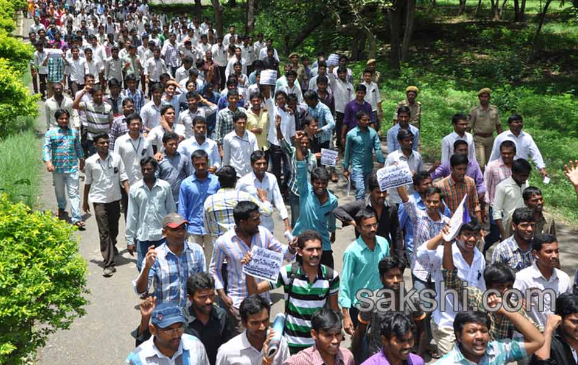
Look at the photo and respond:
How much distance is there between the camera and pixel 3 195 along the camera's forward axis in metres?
7.06

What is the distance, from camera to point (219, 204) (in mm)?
7324

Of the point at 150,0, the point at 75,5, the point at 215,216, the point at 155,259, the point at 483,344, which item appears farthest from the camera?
the point at 150,0

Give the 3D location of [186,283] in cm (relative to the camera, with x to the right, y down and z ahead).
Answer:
(-86, 85, 593)

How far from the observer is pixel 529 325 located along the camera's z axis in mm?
5125

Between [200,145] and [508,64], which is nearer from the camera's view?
[200,145]

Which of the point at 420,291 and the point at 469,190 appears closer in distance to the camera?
the point at 420,291

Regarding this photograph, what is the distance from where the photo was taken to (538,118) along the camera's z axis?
1772 centimetres

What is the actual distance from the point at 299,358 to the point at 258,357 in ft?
1.31

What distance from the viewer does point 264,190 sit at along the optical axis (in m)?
8.19

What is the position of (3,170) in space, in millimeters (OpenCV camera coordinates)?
(-4845, -201, 12008)

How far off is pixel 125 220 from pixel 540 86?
1491 centimetres

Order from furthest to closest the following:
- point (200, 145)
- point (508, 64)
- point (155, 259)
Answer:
1. point (508, 64)
2. point (200, 145)
3. point (155, 259)

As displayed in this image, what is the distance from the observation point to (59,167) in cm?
1067

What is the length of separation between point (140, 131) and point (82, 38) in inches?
550

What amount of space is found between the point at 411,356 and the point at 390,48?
74.0ft

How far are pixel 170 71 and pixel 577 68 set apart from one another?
44.3 ft

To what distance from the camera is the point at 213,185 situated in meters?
8.06

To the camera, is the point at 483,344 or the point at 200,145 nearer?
the point at 483,344

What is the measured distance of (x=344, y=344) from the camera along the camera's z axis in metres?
7.38

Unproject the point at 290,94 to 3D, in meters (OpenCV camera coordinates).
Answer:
(0.03, -1.49, 12.00)

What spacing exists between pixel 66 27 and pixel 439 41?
606 inches

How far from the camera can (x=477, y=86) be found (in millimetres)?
21859
